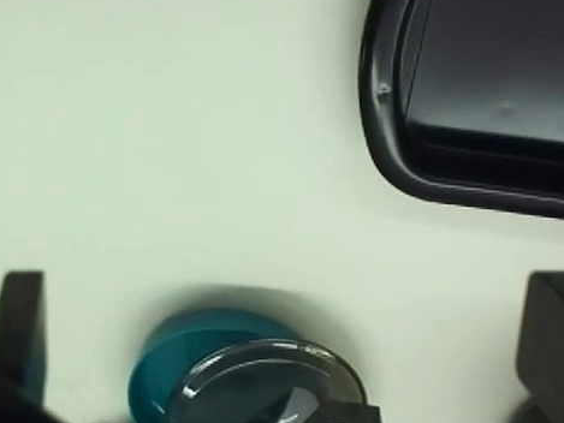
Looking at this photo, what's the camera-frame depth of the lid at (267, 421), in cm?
48.4 cm
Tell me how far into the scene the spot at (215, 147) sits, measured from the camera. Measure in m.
0.456 m
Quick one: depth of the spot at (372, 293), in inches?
19.4 in
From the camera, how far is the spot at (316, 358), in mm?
484 mm
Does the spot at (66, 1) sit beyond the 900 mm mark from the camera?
nope
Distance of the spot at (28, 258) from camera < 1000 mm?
yep
